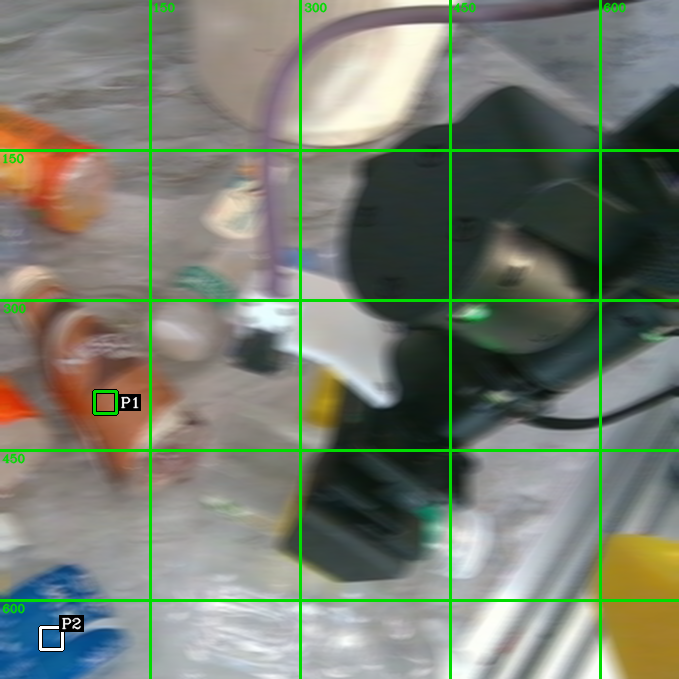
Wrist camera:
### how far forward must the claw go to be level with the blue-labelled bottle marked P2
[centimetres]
The blue-labelled bottle marked P2 is 9.9 cm ahead.

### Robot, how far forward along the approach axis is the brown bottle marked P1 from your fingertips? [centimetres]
Roughly 19.5 cm ahead of the tips.

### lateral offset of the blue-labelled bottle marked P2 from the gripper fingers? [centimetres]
Just about 10.0 cm left.

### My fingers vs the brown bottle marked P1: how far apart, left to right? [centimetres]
Looks like 9.7 cm left.

